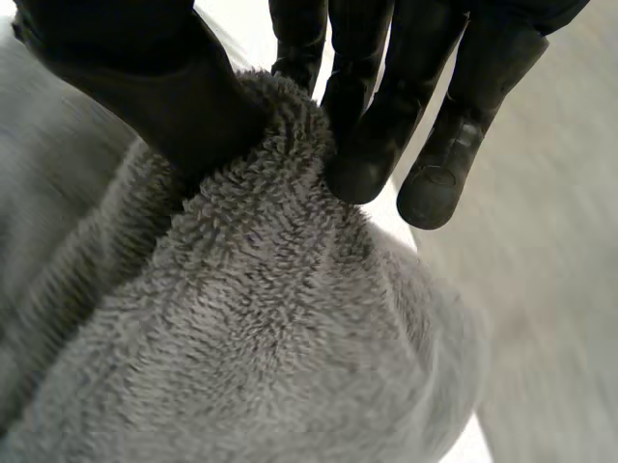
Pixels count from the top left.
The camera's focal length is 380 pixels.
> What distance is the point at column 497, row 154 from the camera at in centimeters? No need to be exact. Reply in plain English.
Roughly 66 centimetres.
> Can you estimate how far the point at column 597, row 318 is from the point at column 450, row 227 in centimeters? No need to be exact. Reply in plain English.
That's roughly 25 centimetres.
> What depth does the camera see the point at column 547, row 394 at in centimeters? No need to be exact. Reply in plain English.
53 centimetres, roughly.
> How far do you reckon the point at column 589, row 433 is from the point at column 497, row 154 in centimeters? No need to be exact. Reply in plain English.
About 43 centimetres, straight-line.
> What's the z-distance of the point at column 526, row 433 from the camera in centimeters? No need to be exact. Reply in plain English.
About 54 centimetres from the camera.
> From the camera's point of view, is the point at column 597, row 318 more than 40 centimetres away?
Yes
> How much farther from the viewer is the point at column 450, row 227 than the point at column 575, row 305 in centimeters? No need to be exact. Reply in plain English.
It's 14 centimetres deeper.
